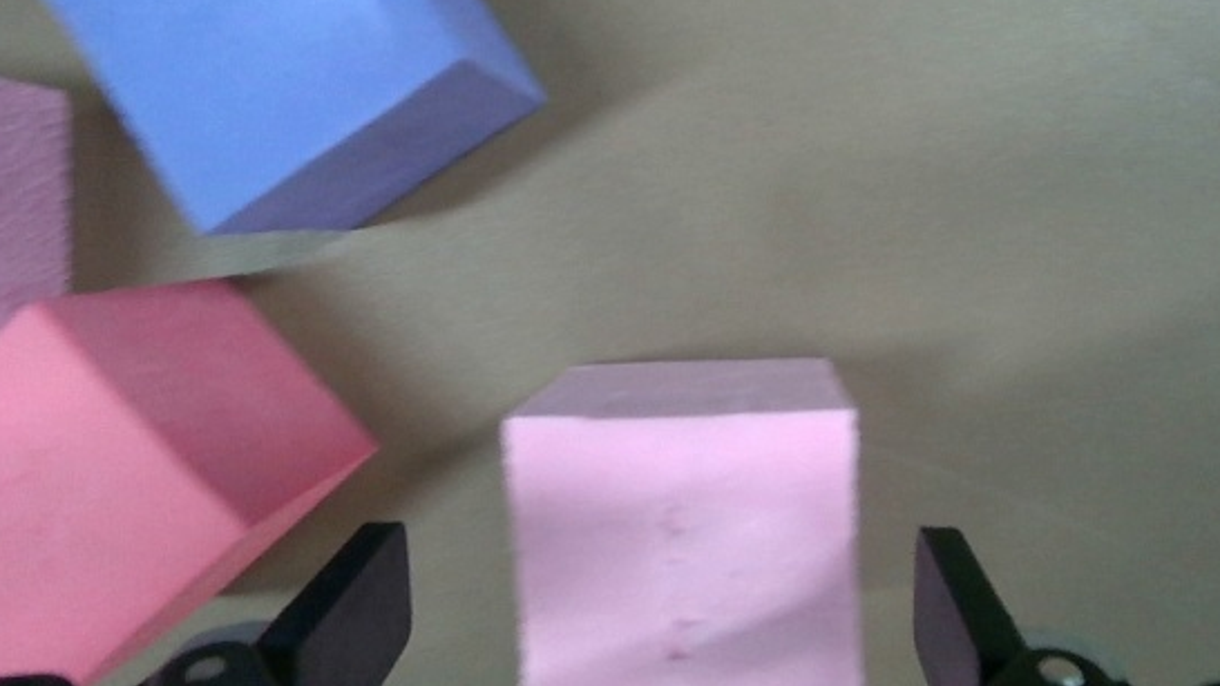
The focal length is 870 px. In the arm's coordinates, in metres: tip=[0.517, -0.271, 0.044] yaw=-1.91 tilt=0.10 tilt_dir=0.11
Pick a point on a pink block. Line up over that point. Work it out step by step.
Pink block: pixel (680, 548)
Going straight down, the gripper lands at: (661, 576)
Error right in the image: about 0.004 m
Error up in the image: about 0.009 m
Image right, in the arm's axes = (cos(yaw), sin(yaw)) = (cos(-1.91), sin(-1.91)) = (-0.333, -0.943)
Image up, in the arm's axes = (-sin(yaw), cos(yaw)) = (0.943, -0.333)
Move = error right * image right + error up * image up = 0.004 * (-0.333, -0.943) + 0.009 * (0.943, -0.333) = (0.007, -0.007) m
Goal = tip + move = (0.517, -0.271) + (0.007, -0.007) = (0.524, -0.278) m
Distance to move = sqrt(0.007^2 + (-0.007)^2) = 0.010 m
Already lined up (within 0.02 m)? 0.010 < 0.02, so yes
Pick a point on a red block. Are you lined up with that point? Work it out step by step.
Red block: pixel (126, 461)
Going straight down, the gripper lands at: (661, 576)
Error right in the image: about -0.098 m
Error up in the image: about 0.026 m
Image right, in the arm's axes = (cos(yaw), sin(yaw)) = (cos(-1.91), sin(-1.91)) = (-0.333, -0.943)
Image up, in the arm's axes = (-sin(yaw), cos(yaw)) = (0.943, -0.333)
Move = error right * image right + error up * image up = -0.098 * (-0.333, -0.943) + 0.026 * (0.943, -0.333) = (0.057, 0.084) m
Goal = tip + move = (0.517, -0.271) + (0.057, 0.084) = (0.574, -0.187) m
Distance to move = sqrt(0.057^2 + 0.084^2) = 0.102 m
Lined up (within 0.02 m)? 0.102 >= 0.02, so no
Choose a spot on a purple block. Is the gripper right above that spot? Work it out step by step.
Purple block: pixel (273, 16)
Going straight down, the gripper lands at: (661, 576)
Error right in the image: about -0.067 m
Error up in the image: about 0.106 m
Image right, in the arm's axes = (cos(yaw), sin(yaw)) = (cos(-1.91), sin(-1.91)) = (-0.333, -0.943)
Image up, in the arm's axes = (-sin(yaw), cos(yaw)) = (0.943, -0.333)
Move = error right * image right + error up * image up = -0.067 * (-0.333, -0.943) + 0.106 * (0.943, -0.333) = (0.122, 0.028) m
Goal = tip + move = (0.517, -0.271) + (0.122, 0.028) = (0.639, -0.243) m
Distance to move = sqrt(0.122^2 + 0.028^2) = 0.125 m
Lined up (within 0.02 m)? 0.125 >= 0.02, so no
